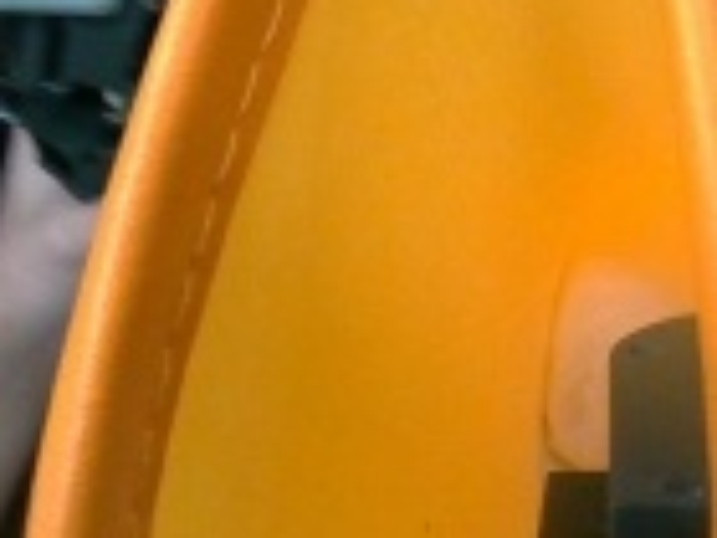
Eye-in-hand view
Depth of the surface at (x=647, y=509) from the viewer? Approximately 7.5 centimetres.
How far away does the surface at (x=28, y=228) sit from the point where this was shot? Approximately 45.6 centimetres.
Range to the surface at (x=33, y=238)? Approximately 45.9 centimetres.
What's the depth to the surface at (x=84, y=248)? Approximately 45.4 centimetres.
I want to know how far the surface at (x=33, y=233) is from the camera. Approximately 45.6 centimetres.
Estimate how far the surface at (x=647, y=509) lies from the surface at (x=33, y=233) in the physical scene. Approximately 40.6 centimetres.
What's the straight distance from the surface at (x=84, y=248) over to the surface at (x=33, y=238)? Approximately 1.9 centimetres.
